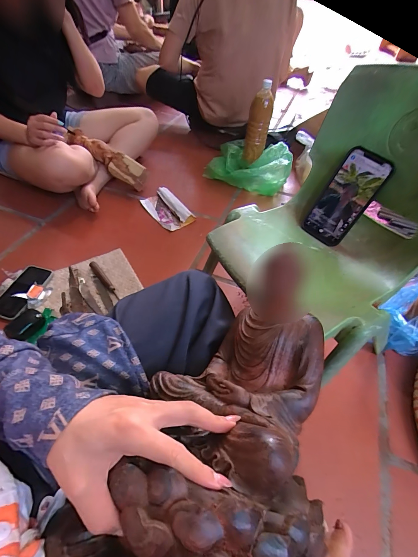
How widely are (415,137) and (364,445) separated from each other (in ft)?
1.736

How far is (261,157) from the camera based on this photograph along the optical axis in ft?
3.164

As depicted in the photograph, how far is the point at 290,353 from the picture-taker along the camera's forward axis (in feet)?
1.015

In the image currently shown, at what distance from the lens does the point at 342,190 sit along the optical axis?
48.2 cm

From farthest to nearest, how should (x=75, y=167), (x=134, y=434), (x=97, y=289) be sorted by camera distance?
(x=75, y=167) > (x=97, y=289) > (x=134, y=434)

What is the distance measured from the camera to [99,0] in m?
1.031

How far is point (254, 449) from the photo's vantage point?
0.701 feet

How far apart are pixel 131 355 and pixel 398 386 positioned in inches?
22.34

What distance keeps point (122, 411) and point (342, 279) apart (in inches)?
15.22

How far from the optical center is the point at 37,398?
225 millimetres

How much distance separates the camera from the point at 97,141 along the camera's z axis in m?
0.914

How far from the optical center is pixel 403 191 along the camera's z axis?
1.433ft

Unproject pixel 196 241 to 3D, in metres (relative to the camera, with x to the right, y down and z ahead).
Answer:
(-0.039, -0.115, 0.846)

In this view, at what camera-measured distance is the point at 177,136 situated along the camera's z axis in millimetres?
1265

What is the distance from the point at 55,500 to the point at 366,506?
1.582 feet

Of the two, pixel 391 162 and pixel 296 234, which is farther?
pixel 296 234

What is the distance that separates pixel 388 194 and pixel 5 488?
0.594m

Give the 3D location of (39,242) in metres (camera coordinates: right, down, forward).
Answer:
(-0.503, -0.106, 0.816)

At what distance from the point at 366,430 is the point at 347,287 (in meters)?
0.304

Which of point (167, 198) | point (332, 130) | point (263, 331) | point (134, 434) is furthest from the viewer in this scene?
point (167, 198)

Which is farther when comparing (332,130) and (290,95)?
(290,95)

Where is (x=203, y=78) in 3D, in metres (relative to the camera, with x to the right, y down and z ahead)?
(-0.022, -0.747, 1.025)

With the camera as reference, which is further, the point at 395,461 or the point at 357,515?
the point at 395,461
